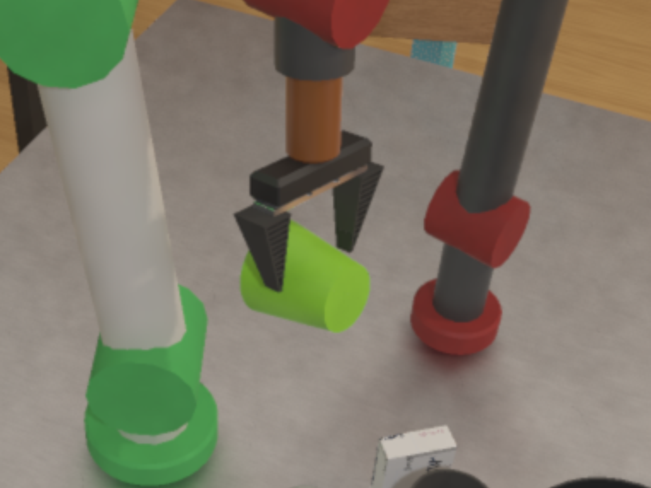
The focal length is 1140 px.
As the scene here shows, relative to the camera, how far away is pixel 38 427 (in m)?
1.218

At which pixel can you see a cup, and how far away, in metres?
[310, 285], 0.942 metres

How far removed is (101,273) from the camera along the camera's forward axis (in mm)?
1016

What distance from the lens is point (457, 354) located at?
134.4cm

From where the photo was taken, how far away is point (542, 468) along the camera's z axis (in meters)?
1.232
